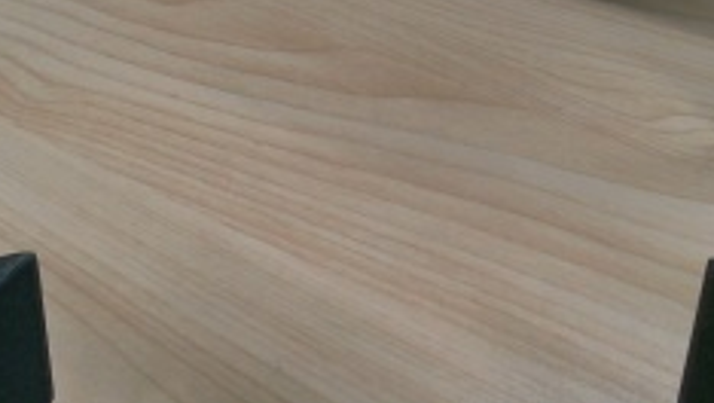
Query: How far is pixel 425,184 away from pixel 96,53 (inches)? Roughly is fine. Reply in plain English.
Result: The estimated distance from pixel 96,53 to pixel 425,184 is 6 inches.
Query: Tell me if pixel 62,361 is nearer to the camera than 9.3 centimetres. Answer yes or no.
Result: No
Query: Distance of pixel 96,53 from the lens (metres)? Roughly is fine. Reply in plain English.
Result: The z-distance from the camera to pixel 96,53 is 0.28 metres.
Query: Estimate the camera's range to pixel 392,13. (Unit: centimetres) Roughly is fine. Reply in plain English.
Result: The estimated depth of pixel 392,13 from the camera is 32 centimetres.
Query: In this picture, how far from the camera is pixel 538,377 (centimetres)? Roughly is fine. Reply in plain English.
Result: The z-distance from the camera to pixel 538,377 is 19 centimetres.
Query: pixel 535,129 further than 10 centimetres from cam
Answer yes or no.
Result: Yes
